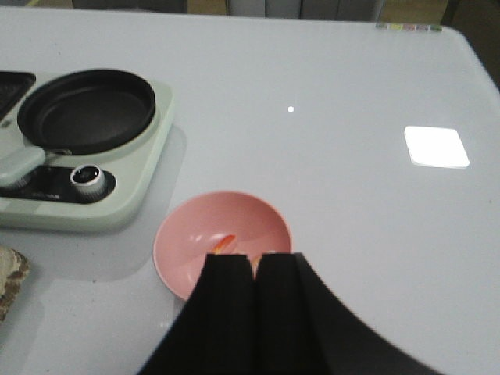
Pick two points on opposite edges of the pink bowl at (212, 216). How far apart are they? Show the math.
True size ≈ 13.2 cm
Edge pixels: (155, 264), (275, 209)
Size in pixels = sqrt((275 - 155)^2 + (264 - 209)^2) = 132 px
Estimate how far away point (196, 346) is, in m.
0.075
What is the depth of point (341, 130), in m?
0.586
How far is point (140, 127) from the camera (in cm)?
47.5
